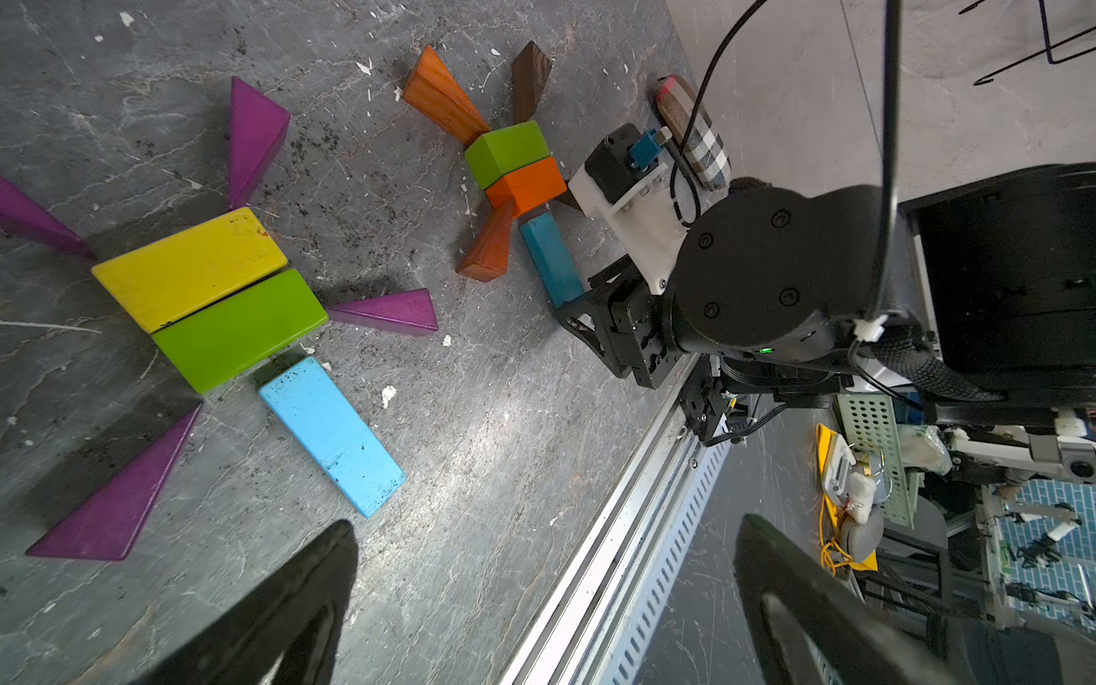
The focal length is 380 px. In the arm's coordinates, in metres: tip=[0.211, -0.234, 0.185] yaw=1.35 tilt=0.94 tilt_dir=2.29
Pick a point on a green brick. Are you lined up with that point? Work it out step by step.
Green brick: pixel (241, 329)
Going straight down, the gripper lands at: (371, 481)
Gap right in the image ≈ -0.068 m
Gap up in the image ≈ 0.068 m
Image right, in the arm's axes = (cos(yaw), sin(yaw)) = (cos(1.35), sin(1.35)) = (0.219, 0.976)
Image up, in the arm's axes = (-sin(yaw), cos(yaw)) = (-0.976, 0.219)
Move = gap right · image right + gap up · image up = -0.068 · (0.219, 0.976) + 0.068 · (-0.976, 0.219) = (-0.081, -0.051) m
Target = tip + move = (0.211, -0.234) + (-0.081, -0.051) = (0.130, -0.285) m
Distance to move = √((-0.081)² + (-0.051)²) = 0.096 m
Lined up (within 0.02 m)? 0.096 ≥ 0.02, so no
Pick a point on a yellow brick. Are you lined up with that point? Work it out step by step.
Yellow brick: pixel (177, 274)
Going straight down, the gripper lands at: (371, 481)
Gap right in the image ≈ -0.092 m
Gap up in the image ≈ 0.086 m
Image right, in the arm's axes = (cos(yaw), sin(yaw)) = (cos(1.35), sin(1.35)) = (0.219, 0.976)
Image up, in the arm's axes = (-sin(yaw), cos(yaw)) = (-0.976, 0.219)
Move = gap right · image right + gap up · image up = -0.092 · (0.219, 0.976) + 0.086 · (-0.976, 0.219) = (-0.104, -0.071) m
Target = tip + move = (0.211, -0.234) + (-0.104, -0.071) = (0.107, -0.305) m
Distance to move = √((-0.104)² + (-0.071)²) = 0.126 m
Lined up (within 0.02 m)? 0.126 ≥ 0.02, so no
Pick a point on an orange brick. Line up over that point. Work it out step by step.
Orange brick: pixel (534, 184)
Going straight down, the gripper lands at: (371, 481)
Gap right in the image ≈ 0.096 m
Gap up in the image ≈ 0.202 m
Image right, in the arm's axes = (cos(yaw), sin(yaw)) = (cos(1.35), sin(1.35)) = (0.219, 0.976)
Image up, in the arm's axes = (-sin(yaw), cos(yaw)) = (-0.976, 0.219)
Move = gap right · image right + gap up · image up = 0.096 · (0.219, 0.976) + 0.202 · (-0.976, 0.219) = (-0.176, 0.138) m
Target = tip + move = (0.211, -0.234) + (-0.176, 0.138) = (0.035, -0.096) m
Distance to move = √((-0.176)² + 0.138²) = 0.224 m
Lined up before the move (within 0.02 m)? 0.224 ≥ 0.02, so no
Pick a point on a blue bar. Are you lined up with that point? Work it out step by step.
Blue bar: pixel (302, 395)
Going straight down, the gripper lands at: (371, 481)
Gap right in the image ≈ -0.038 m
Gap up in the image ≈ 0.042 m
Image right, in the arm's axes = (cos(yaw), sin(yaw)) = (cos(1.35), sin(1.35)) = (0.219, 0.976)
Image up, in the arm's axes = (-sin(yaw), cos(yaw)) = (-0.976, 0.219)
Move = gap right · image right + gap up · image up = -0.038 · (0.219, 0.976) + 0.042 · (-0.976, 0.219) = (-0.049, -0.028) m
Target = tip + move = (0.211, -0.234) + (-0.049, -0.028) = (0.162, -0.262) m
Distance to move = √((-0.049)² + (-0.028)²) = 0.056 m
Lined up (within 0.02 m)? 0.056 ≥ 0.02, so no
